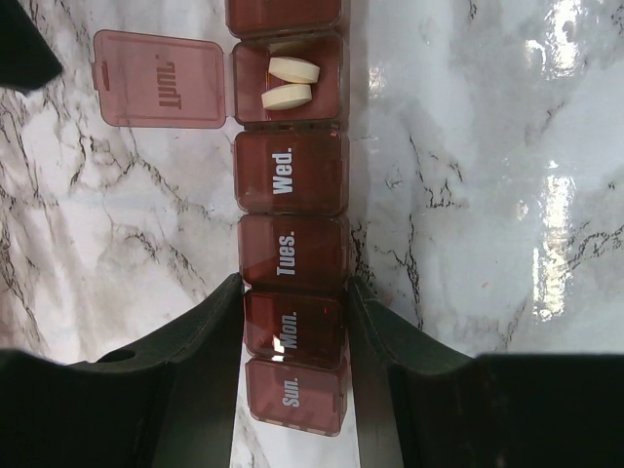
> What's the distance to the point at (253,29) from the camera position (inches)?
~4.7 inches
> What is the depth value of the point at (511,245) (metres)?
~0.132 metres
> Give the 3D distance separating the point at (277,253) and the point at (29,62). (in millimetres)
~97 millimetres
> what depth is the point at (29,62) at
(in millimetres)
~116 millimetres
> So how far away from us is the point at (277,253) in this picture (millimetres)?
~134 millimetres
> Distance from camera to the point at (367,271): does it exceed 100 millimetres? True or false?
true
